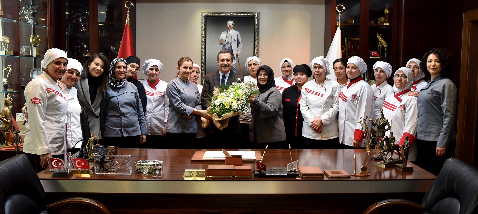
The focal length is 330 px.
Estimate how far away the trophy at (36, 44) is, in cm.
489.1
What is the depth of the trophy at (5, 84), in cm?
431.6
